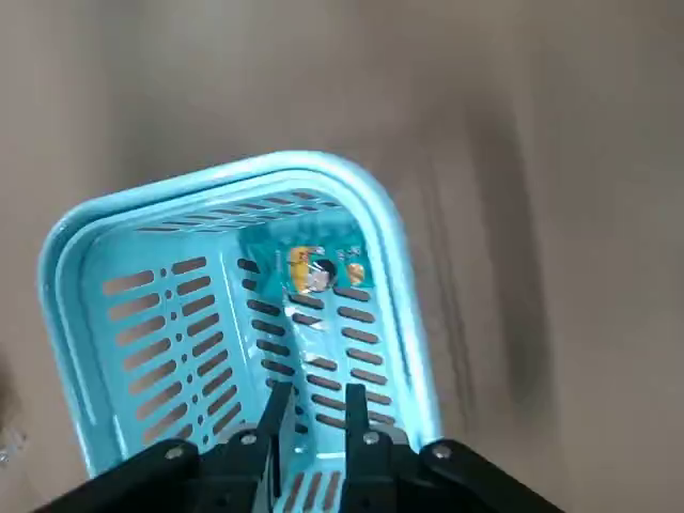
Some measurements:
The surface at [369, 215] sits 22 cm from the camera.
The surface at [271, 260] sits 41 cm from the camera.
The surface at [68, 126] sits 45 cm from the camera.
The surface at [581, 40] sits 34 cm from the camera.
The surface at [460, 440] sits 41 cm from the camera.
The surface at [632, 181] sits 35 cm from the camera.
